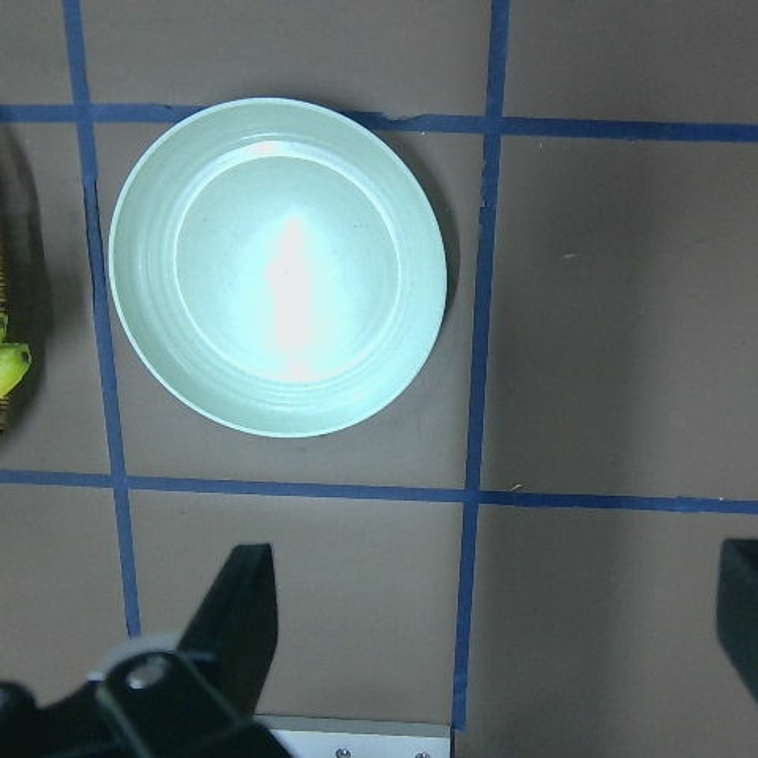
the plate width, estimated: 0.194 m
the plate camera distance: 0.446 m
